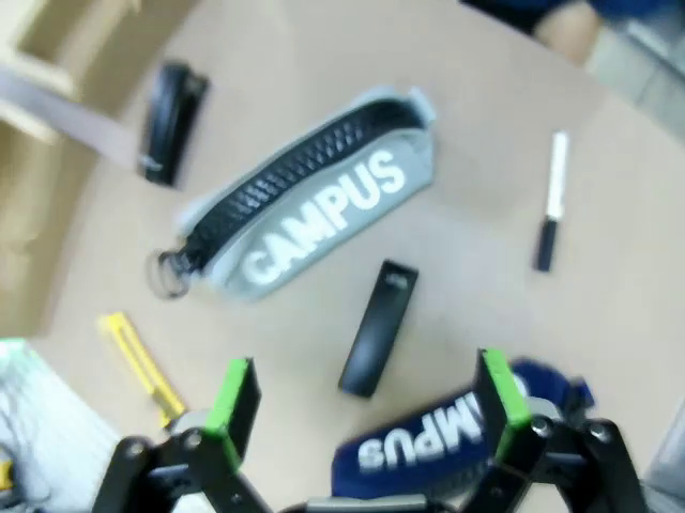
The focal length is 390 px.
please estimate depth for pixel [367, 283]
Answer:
About 33.5 centimetres
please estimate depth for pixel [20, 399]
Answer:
About 53.6 centimetres
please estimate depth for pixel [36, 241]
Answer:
About 32.0 centimetres
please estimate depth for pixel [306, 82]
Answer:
About 35.3 centimetres
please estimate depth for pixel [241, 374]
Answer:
About 12.5 centimetres
